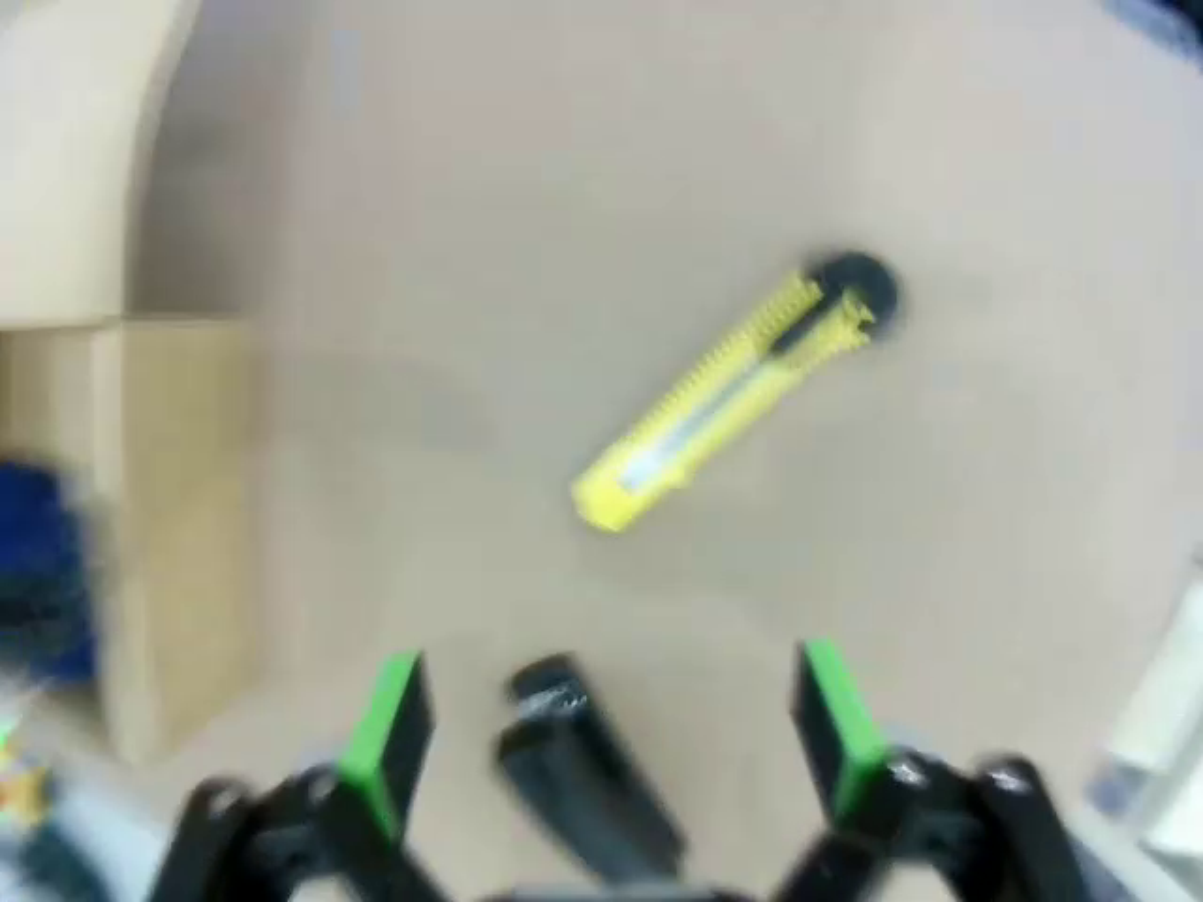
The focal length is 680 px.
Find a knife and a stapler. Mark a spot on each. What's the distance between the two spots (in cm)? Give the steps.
Knife: at (732, 395), depth ≈ 24.7 cm
Stapler: at (585, 773), depth ≈ 24.8 cm
Difference across the image ≈ 15.6 cm
Depth difference = 24.8 - 24.7 = 0.1 cm
Distance = sqrt(difference across the image^2 + depth difference^2) = sqrt(15.6^2 + 0.1^2) = 15.6 cm
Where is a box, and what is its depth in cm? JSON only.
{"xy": [168, 506], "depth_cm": 23.9}
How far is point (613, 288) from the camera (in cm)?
24.6
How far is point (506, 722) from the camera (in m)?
0.284
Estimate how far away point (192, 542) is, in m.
0.254
